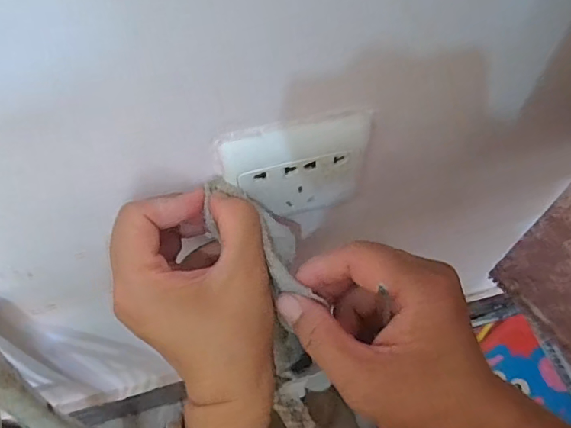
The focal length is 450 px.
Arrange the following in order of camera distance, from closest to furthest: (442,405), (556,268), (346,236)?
(442,405), (556,268), (346,236)

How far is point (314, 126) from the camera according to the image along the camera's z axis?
234 millimetres

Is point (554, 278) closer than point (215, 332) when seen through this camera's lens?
No

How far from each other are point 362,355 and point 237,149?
4.61 inches

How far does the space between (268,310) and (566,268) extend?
0.16m

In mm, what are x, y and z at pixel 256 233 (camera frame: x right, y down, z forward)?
(-15, 10, 241)

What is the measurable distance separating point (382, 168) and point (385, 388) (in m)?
0.14

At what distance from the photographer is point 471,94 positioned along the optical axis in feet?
0.81

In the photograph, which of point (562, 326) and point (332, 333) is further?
point (562, 326)

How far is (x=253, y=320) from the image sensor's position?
229mm

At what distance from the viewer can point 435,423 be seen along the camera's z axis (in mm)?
203

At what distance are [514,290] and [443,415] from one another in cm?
12.1

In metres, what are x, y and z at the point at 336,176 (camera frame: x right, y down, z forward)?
(0.030, -0.022, 0.267)

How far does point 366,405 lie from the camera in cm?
20.8

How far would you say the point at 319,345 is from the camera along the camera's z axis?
0.721 feet

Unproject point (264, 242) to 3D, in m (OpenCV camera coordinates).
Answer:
(-0.011, 0.015, 0.243)

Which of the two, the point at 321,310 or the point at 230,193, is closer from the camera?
the point at 321,310

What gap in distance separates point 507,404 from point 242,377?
0.12 metres

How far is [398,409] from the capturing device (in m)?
0.20

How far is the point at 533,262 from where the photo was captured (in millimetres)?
259

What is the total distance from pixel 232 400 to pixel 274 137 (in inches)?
5.16

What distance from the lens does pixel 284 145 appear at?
23.6 cm

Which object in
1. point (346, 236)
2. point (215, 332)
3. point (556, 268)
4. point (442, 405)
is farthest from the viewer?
point (346, 236)
